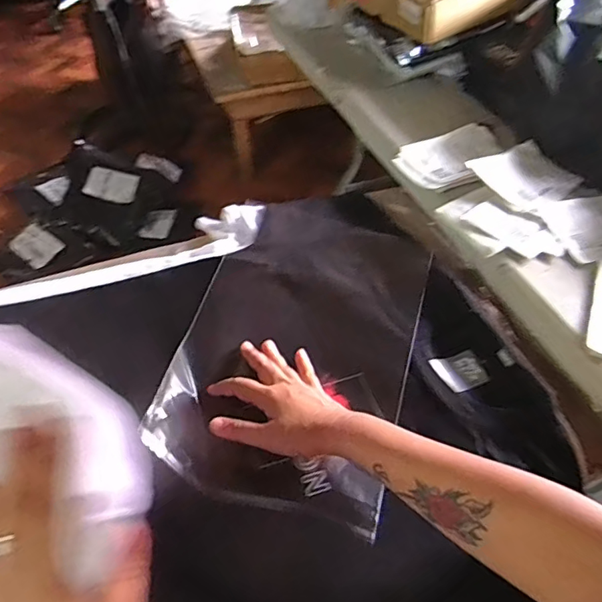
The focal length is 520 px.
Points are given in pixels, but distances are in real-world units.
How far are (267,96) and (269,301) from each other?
1.373 m

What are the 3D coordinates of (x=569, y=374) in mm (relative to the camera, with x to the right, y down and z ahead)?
(301, 83, 584)

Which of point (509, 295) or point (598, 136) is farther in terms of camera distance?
point (598, 136)

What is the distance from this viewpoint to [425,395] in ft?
1.854

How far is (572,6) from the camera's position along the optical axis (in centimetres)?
87.9

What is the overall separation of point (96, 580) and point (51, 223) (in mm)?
1769

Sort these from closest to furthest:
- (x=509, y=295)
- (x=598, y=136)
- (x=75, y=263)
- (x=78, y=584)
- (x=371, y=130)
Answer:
(x=78, y=584) → (x=509, y=295) → (x=598, y=136) → (x=371, y=130) → (x=75, y=263)

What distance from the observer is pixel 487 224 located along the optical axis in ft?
2.222

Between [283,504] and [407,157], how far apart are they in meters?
0.540

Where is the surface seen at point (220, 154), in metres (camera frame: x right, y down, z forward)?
(-0.368, -0.670, 2.378)

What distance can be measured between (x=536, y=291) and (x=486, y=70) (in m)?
0.496

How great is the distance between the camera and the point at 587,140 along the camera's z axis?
777 millimetres

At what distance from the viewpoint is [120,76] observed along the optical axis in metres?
2.115

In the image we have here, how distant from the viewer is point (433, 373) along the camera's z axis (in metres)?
0.579

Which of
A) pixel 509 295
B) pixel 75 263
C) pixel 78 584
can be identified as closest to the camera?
pixel 78 584

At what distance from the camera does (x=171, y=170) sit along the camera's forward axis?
6.639 ft

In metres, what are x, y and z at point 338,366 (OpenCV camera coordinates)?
(0.042, 0.075, 0.591)

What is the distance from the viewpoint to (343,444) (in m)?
0.451

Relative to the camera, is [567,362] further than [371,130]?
No

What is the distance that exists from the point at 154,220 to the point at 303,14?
1.013 m

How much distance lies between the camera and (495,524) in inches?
14.52

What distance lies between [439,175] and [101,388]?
1.969 ft

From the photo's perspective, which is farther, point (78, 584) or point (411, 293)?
point (411, 293)
